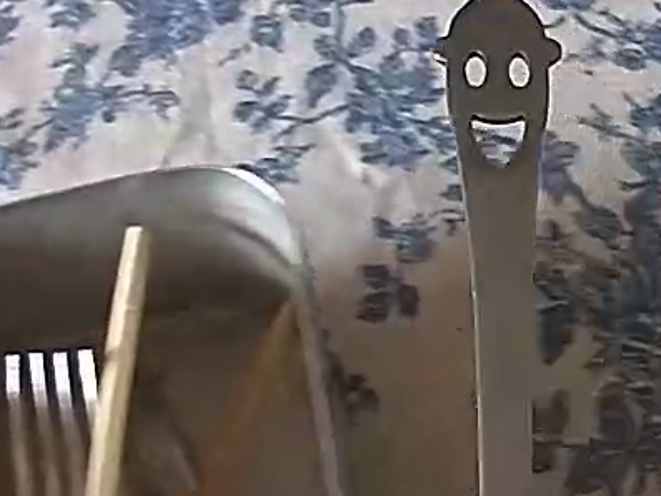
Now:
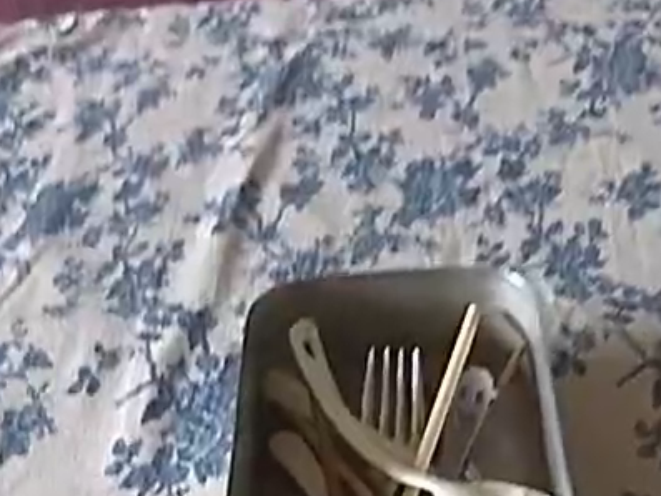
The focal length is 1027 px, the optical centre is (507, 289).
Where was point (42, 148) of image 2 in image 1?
out of view
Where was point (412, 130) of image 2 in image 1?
out of view
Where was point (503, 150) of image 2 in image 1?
out of view
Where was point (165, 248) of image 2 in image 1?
out of view
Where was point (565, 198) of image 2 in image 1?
out of view
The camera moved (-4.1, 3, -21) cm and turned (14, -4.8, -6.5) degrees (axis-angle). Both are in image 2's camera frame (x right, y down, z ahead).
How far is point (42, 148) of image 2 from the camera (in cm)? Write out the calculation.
Match in image 1: out of view, so can't triangulate
Estimated depth: about 62.6 cm
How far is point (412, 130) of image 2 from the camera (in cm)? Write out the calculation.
Match in image 1: out of view, so can't triangulate
Estimated depth: about 63.6 cm
